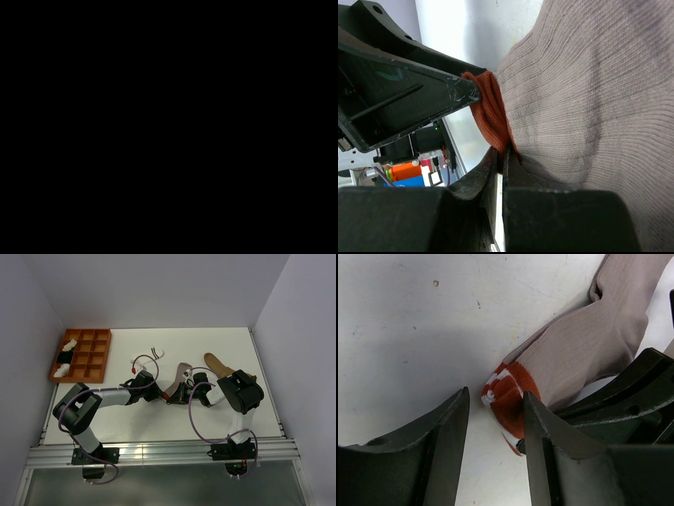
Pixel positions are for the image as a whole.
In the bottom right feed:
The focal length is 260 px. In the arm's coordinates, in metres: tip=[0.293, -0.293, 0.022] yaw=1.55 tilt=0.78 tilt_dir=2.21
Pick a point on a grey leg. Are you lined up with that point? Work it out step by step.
Grey leg: at (594, 334)
Where the gripper would land, going straight down: (488, 390)
Offset right in the image ~ 0.097 m
Offset up in the image ~ 0.017 m
Image right, in the arm's axes = (cos(yaw), sin(yaw)) = (cos(1.55), sin(1.55)) = (0.021, 1.000)
Image up, in the arm's axes = (-sin(yaw), cos(yaw)) = (-1.000, 0.021)
Move = offset right * image right + offset up * image up = 0.097 * (0.021, 1.000) + 0.017 * (-1.000, 0.021) = (-0.015, 0.097) m
Goal = tip + move = (0.293, -0.293) + (-0.015, 0.097) = (0.278, -0.196) m
Distance to move = sqrt((-0.015)**2 + 0.097**2) = 0.098 m
Lined up (within 0.02 m)? 0.098 >= 0.02, so no
